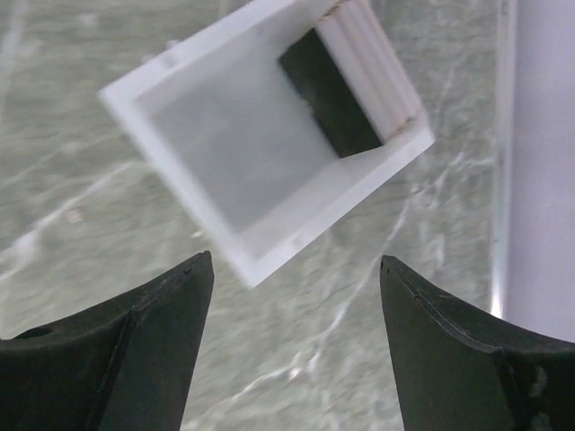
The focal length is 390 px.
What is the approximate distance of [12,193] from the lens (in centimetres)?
24.3

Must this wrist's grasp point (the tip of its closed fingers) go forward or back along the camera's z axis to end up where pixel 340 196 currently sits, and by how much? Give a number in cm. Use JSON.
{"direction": "forward", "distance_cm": 7.1}

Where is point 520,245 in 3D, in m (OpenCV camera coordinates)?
(0.235, 0.030, 0.378)

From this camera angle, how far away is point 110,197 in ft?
0.849

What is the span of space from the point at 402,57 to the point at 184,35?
0.168 meters

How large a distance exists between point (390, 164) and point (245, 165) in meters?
0.105

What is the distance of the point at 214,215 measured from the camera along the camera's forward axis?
0.200 metres

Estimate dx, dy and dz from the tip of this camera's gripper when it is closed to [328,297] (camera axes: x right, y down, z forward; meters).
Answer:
(0.030, 0.048, 0.161)

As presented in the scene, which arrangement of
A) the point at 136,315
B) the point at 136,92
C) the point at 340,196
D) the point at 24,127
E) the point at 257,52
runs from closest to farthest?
1. the point at 136,315
2. the point at 136,92
3. the point at 340,196
4. the point at 24,127
5. the point at 257,52

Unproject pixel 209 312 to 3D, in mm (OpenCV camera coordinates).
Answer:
(-56, 69, 284)

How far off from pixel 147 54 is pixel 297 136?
11.3 centimetres

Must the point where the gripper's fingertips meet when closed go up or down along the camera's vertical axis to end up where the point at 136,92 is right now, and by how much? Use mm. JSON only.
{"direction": "up", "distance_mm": 75}

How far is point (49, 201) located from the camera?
249 mm

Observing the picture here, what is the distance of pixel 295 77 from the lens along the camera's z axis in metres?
0.276

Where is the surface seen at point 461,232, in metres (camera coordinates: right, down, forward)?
(0.157, 0.015, 0.343)

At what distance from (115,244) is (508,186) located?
0.352 m

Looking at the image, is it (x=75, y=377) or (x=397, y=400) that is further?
(x=397, y=400)

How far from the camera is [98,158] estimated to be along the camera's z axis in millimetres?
255

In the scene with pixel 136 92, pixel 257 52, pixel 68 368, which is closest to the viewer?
pixel 68 368

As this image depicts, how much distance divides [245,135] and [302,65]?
6.2cm

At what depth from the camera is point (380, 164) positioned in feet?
0.740

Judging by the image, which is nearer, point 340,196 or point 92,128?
point 340,196

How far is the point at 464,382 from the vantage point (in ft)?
0.215

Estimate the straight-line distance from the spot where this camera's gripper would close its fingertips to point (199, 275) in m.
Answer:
0.036

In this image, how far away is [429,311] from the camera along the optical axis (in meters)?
0.088

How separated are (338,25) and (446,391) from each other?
22.0 centimetres

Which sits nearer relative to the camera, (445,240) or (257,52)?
(257,52)
